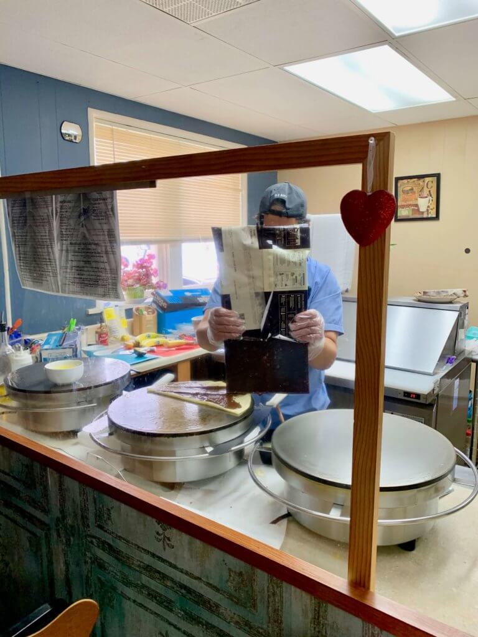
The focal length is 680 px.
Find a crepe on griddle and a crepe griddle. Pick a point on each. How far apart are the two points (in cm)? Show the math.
Crepe on griddle: pixel (206, 395), depth ≈ 192.9 cm
Crepe griddle: pixel (167, 415), depth ≈ 185.8 cm
Offset in the image plane ≈ 11.3 cm
Depth offset = 192.9 - 185.8 = 7.1 cm
Total distance = √(offset in the image plane² + depth offset²) = √(11.3² + 7.1²) = 13.3 cm
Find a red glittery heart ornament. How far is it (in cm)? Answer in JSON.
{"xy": [367, 214], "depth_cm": 135.7}
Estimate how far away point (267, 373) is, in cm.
166.7
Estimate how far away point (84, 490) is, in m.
1.95
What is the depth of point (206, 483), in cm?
180.2
